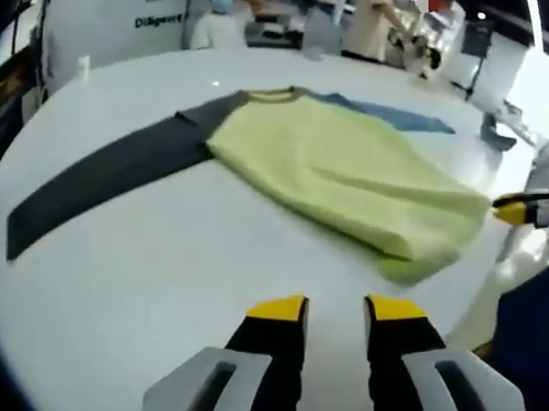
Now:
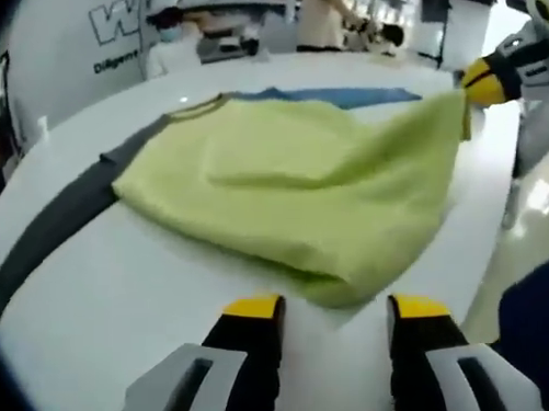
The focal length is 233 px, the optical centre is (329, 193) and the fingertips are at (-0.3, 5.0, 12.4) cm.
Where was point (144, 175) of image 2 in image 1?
[238, 143]
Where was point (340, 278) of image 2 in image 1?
[409, 260]
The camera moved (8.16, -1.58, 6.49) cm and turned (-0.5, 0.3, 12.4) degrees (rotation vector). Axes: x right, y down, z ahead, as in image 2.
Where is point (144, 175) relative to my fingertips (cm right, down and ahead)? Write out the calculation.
Match in image 1: (238, 143)
Lens distortion: too large to triangulate
Estimated depth: about 18.7 cm
Right of the camera: about -19.4 cm
Down from the camera: about -1.8 cm
Offset = (right, down, depth) - fingertips = (-19.4, -1.8, 18.7) - (-0.3, 5.0, 12.4) = (-19.1, -6.8, 6.3) cm
Between the fingers? no
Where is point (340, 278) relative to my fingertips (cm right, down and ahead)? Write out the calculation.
Match in image 1: (409, 260)
Lens distortion: too large to triangulate
Estimated depth: about 13.0 cm
Right of the camera: about 0.7 cm
Down from the camera: about 5.0 cm
Offset = (right, down, depth) - fingertips = (0.7, 5.0, 13.0) - (-0.3, 5.0, 12.4) = (1.0, 0.0, 0.6) cm
Between the fingers? maybe
